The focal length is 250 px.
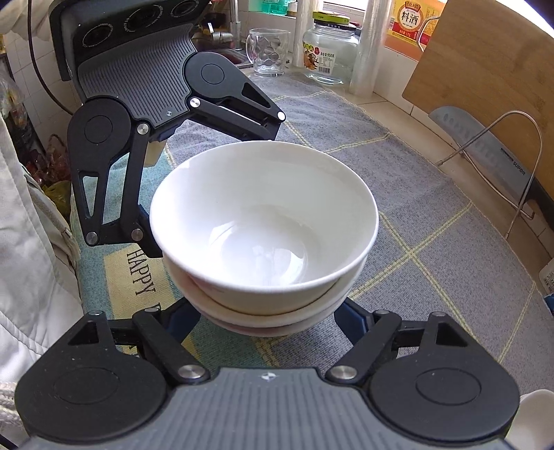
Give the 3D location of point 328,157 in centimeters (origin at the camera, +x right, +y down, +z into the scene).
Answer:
(3.4, -4.5, 13.7)

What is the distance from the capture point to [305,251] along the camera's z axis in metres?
0.141

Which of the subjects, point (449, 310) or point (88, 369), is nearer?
point (88, 369)

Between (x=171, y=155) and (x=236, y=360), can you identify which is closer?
(x=236, y=360)

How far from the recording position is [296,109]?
13.98 inches

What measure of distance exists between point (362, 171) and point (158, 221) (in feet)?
0.801

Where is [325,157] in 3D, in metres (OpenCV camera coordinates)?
(0.033, -0.045, 0.138)

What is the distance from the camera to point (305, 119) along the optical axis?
336mm

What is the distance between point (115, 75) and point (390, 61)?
1.579 ft

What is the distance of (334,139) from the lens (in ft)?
1.025

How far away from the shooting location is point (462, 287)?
0.194 m

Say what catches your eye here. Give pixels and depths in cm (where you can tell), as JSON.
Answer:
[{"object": "glass mug", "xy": [268, 52]}, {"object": "jar", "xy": [329, 48], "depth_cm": 37.1}]

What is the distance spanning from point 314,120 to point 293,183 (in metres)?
0.231

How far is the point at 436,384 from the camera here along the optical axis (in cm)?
4.2

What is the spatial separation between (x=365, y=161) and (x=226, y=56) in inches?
21.82

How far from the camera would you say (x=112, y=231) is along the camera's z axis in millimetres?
130

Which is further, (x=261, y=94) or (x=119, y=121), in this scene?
(x=261, y=94)

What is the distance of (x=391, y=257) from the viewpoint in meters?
0.212
